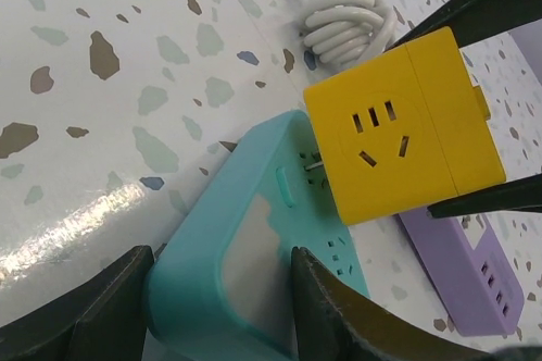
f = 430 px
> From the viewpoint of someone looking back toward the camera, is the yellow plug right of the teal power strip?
No
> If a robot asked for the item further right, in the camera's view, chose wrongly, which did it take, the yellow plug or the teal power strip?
The teal power strip
